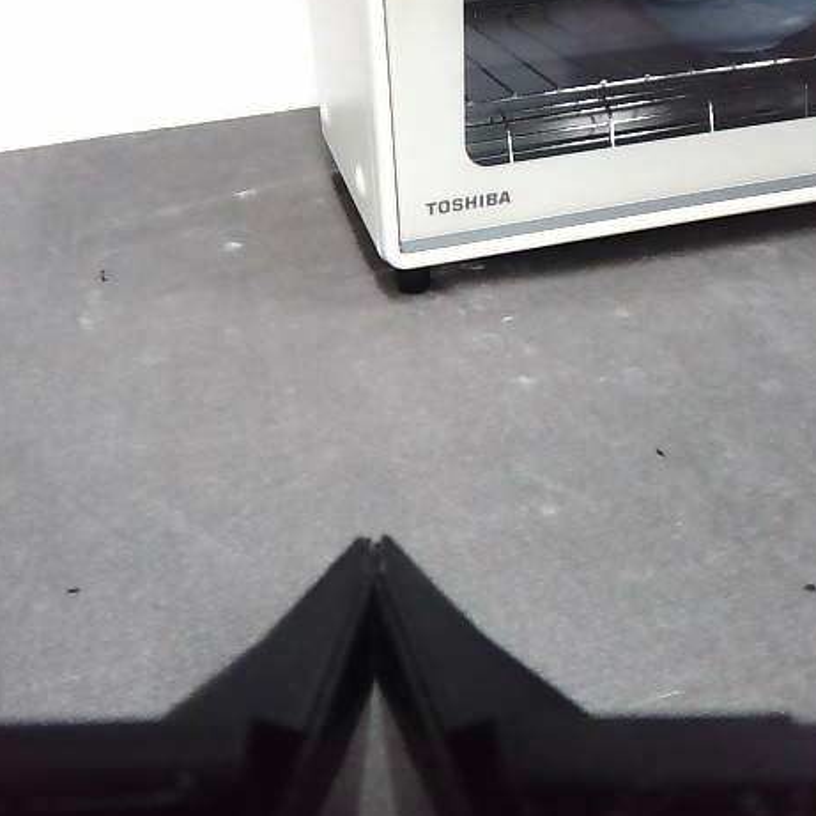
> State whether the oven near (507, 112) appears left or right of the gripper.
It's right for the oven near (507, 112).
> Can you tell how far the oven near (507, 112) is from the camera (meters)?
Its depth is about 0.36 m.
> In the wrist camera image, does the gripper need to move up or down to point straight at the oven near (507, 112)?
Up, toward the oven near (507, 112).
